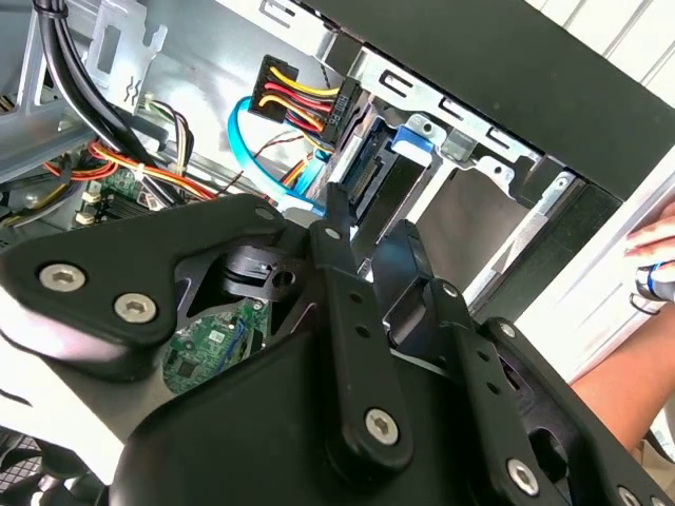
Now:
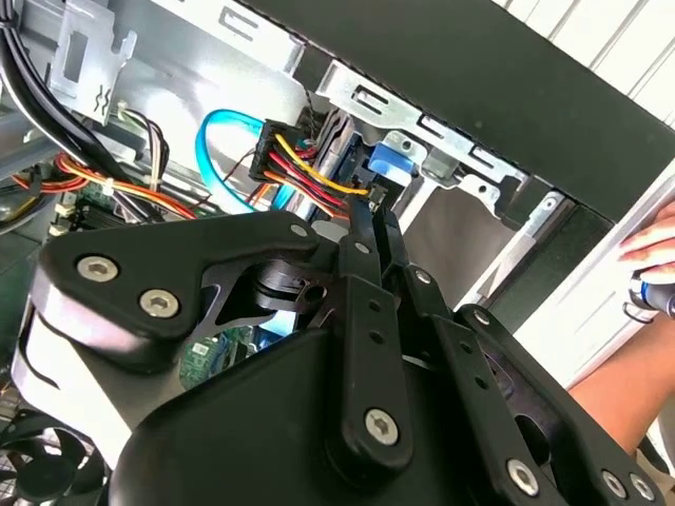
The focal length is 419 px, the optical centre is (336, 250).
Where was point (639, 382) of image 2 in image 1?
[646, 373]
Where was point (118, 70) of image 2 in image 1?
[149, 62]
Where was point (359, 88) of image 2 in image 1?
[386, 72]
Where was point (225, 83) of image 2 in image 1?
[246, 77]
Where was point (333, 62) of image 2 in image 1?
[362, 48]
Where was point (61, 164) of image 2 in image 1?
[94, 151]
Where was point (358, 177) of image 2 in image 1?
[380, 159]
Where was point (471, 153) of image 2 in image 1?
[489, 134]
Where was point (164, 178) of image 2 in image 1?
[188, 166]
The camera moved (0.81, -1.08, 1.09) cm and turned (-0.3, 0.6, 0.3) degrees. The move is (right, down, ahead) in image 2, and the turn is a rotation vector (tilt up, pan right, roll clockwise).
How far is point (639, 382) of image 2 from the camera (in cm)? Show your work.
Same point in image 1: (646, 373)
Lens distortion: small
Corrected for the turn = (646, 373) rotated by (0.3, -0.6, -0.3) degrees = (639, 368)
Disparity in y = 368 − 382 = -14 px
Pixels from centre = 368 − 250 = 118 px
Depth = (focal length × move down − pixels from centre × move ahead) ÷ disparity = (419 × (-1.08) − 118 × 1.09) ÷ (-14) = (-452.52 − 128.62) ÷ (-14) = -581.14 ÷ (-14) = 41.5 cm
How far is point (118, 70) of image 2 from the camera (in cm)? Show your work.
Same point in image 1: (149, 62)
Lens distortion: small
Corrected for the turn = (149, 62) rotated by (0.3, -0.6, -0.3) degrees = (142, 59)
Disparity in x = 142 − 118 = 24 px
Pixels from centre = 142 − 336 = -194 px
Depth = (focal length × move right − pixels from centre × move ahead) ÷ disparity = (419 × 0.81 − (-194) × 1.09) ÷ 24 = (339.39 − (-211.46)) ÷ 24 = 550.85 ÷ 24 = 23.0 cm
